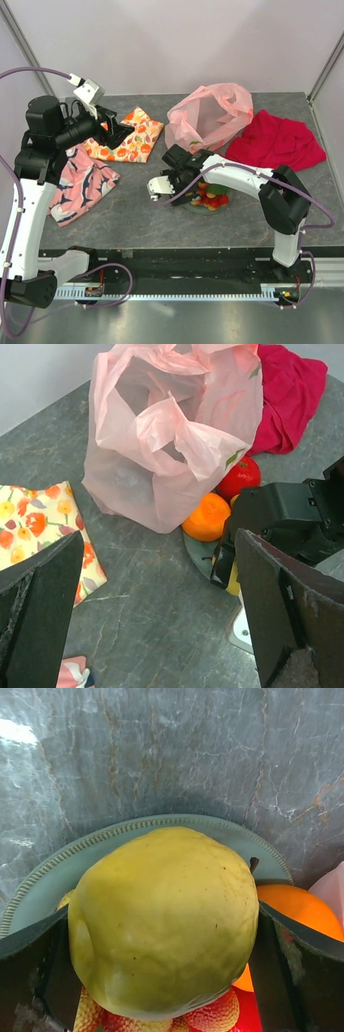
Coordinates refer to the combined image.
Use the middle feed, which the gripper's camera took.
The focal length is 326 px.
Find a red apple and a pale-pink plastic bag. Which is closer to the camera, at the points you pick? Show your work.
Red apple: pixel (241, 476), depth ≈ 52.9 cm
Pale-pink plastic bag: pixel (165, 422), depth ≈ 35.1 cm
Comparison: 35.1 < 52.9
Closer: pale-pink plastic bag
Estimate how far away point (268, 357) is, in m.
0.745
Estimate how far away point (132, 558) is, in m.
0.540
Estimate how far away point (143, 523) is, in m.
0.522
